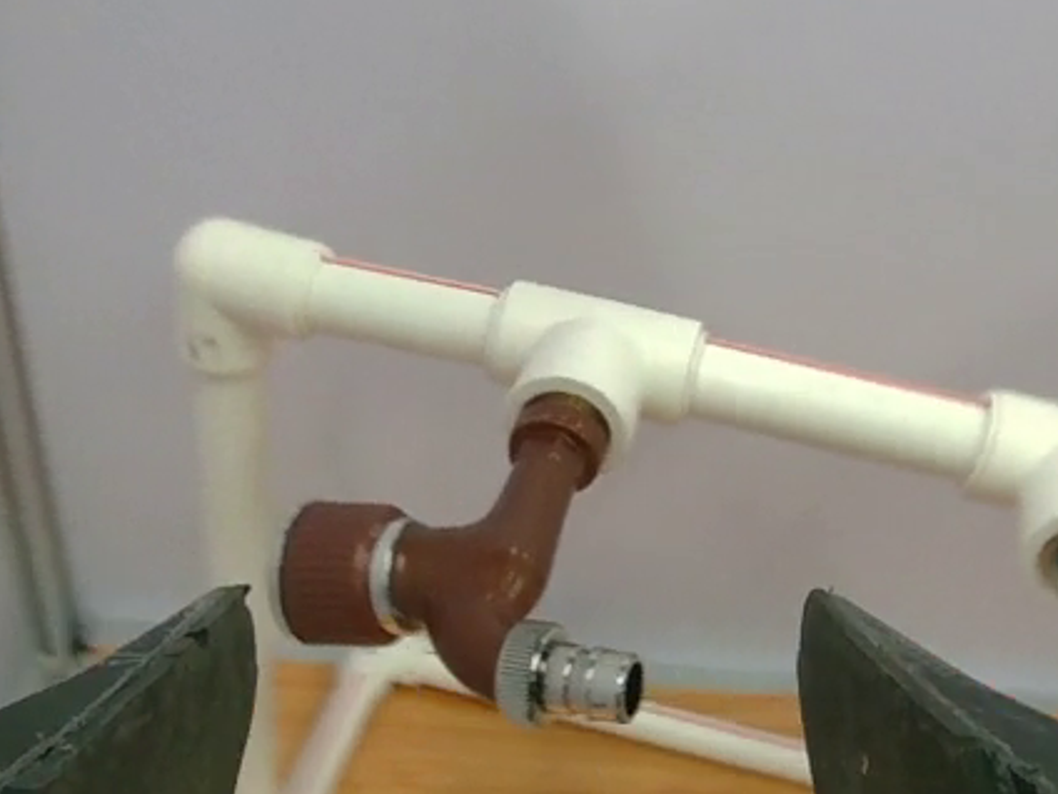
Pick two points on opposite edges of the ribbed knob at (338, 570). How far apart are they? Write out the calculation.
True span ≈ 3.3 cm
Edges: (332, 642), (344, 503)
Span in pixels = √((344 - 332)² + (642 - 503)²) = 140 px
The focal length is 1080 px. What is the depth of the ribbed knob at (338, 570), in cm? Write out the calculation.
Distance from the camera = focal length · true span / span in pixels = 1080 · 3.3 / 140 = 25.5 cm
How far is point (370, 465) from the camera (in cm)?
67.8
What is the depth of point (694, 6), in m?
0.516
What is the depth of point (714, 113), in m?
0.547
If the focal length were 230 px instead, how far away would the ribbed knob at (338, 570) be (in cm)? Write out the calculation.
Distance from the camera = focal length · true span / span in pixels = 230 · 3.3 / 140 = 5.4 cm
